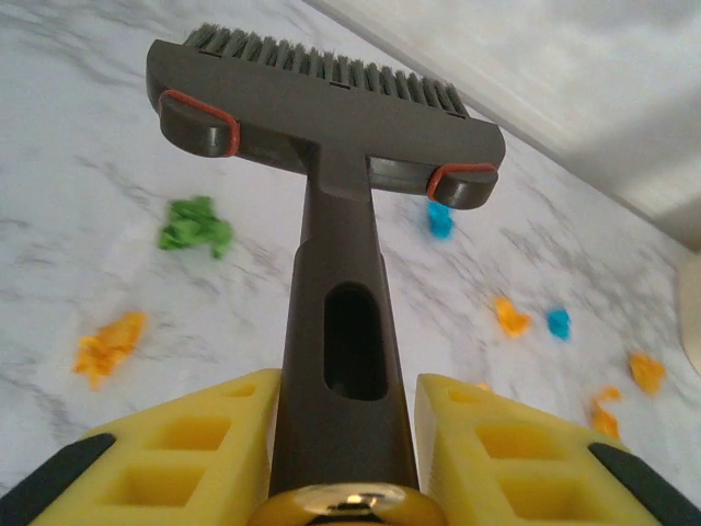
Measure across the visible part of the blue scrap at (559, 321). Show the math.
Real span ≈ 3.3 cm
Opposite edges: (559, 308), (559, 338)
Span in pixels = 338 - 308 = 30 px
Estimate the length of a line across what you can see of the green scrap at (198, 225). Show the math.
Real span ≈ 5.0 cm
Opposite edges: (168, 220), (233, 231)
Span in pixels = √((233 - 168)² + (231 - 220)²) = 66 px
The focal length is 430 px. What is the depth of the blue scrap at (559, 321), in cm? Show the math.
Depth = focal length · real span / span in pixels = 430 · 3.3 / 30 = 47.3 cm
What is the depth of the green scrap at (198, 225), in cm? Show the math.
Depth = focal length · real span / span in pixels = 430 · 5.0 / 66 = 32.6 cm
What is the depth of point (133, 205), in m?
0.348
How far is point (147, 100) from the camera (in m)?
0.388
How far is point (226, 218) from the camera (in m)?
0.377
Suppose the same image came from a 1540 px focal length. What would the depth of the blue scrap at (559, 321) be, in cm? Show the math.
Depth = focal length · real span / span in pixels = 1540 · 3.3 / 30 = 169.4 cm
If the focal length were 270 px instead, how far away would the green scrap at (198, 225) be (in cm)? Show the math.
Depth = focal length · real span / span in pixels = 270 · 5.0 / 66 = 20.5 cm
